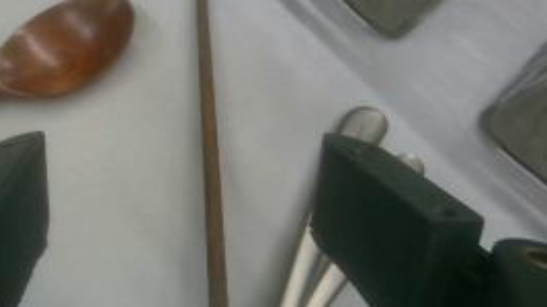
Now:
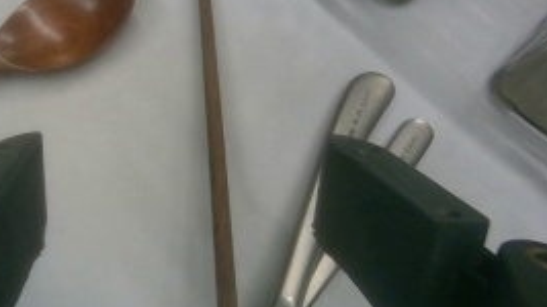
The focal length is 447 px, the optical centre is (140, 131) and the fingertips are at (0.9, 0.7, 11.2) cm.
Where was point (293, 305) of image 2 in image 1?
out of view
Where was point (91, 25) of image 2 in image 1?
[88, 51]
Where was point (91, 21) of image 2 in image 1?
[88, 47]
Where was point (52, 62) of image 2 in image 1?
[49, 88]
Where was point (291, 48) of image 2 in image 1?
[288, 79]
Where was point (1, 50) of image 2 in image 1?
out of view
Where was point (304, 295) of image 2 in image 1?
out of view
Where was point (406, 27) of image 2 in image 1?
[400, 62]
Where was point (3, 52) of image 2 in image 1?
[0, 76]
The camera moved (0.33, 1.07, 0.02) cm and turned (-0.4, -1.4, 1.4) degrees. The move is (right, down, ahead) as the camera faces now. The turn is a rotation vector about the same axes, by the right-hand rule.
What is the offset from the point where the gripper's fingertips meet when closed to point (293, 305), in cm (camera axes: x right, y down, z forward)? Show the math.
In image 1: out of view, so can't triangulate
Estimated depth ≈ 15.9 cm
Right of the camera = (x - centre x) * depth / focal length = (293 - 140) * 15.9 / 447 = 5.4 cm
Down from the camera = (y - centre y) * depth / focal length = (305 - 131) * 15.9 / 447 = 6.2 cm
Offset = (right, down, depth) - fingertips = (5.4, 6.2, 15.9) - (0.9, 0.7, 11.2) = (4.5, 5.5, 4.7) cm
If I closed now, would that point be between the fingertips? no
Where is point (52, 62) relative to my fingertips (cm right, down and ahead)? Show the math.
In image 1: (49, 88)
Lens distortion: small
Without the rotation = (49, 88) rotated by (0.4, 1.4, -1.4) degrees = (59, 87)
Disparity in y = 87 - 62 = 25 px
Pixels from centre = 87 - 131 = -44 px
Depth = (focal length * move down - pixels from centre * move ahead) / disparity = (447 * 1.07 - (-44) * 0.02) / 25 = (478.29 - (-0.88)) / 25 = 479.17 / 25 = 19.2 cm
Right of the camera = (x - centre x) * depth / focal length = (52 - 140) * 19.2 / 447 = -3.8 cm
Down from the camera = (y - centre y) * depth / focal length = (62 - 131) * 19.2 / 447 = -3.0 cm
Offset = (right, down, depth) - fingertips = (-3.8, -3.0, 19.2) - (0.9, 0.7, 11.2) = (-4.7, -3.7, 8.0) cm
If I closed now, would that point be between the fingertips? no
